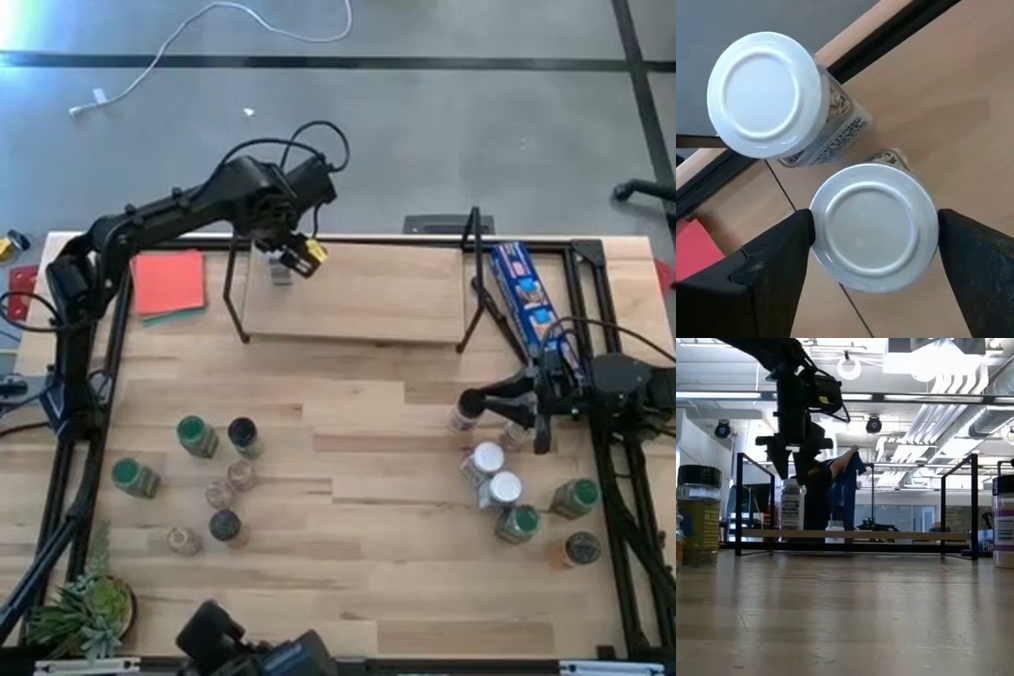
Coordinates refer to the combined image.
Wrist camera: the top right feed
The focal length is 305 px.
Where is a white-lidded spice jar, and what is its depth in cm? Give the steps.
Location: (874, 223)
Endpoints: (871, 162), (877, 292)
Size in pixels = sqrt((877 - 871)^2 + (292 - 162)^2) = 130 px
True size: about 4.4 cm
Distance from the camera = focal length * true size / size in pixels = 305 * 4.4 / 130 = 10.3 cm
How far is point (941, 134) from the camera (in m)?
0.188
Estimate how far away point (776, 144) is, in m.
0.097
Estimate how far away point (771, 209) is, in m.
0.267
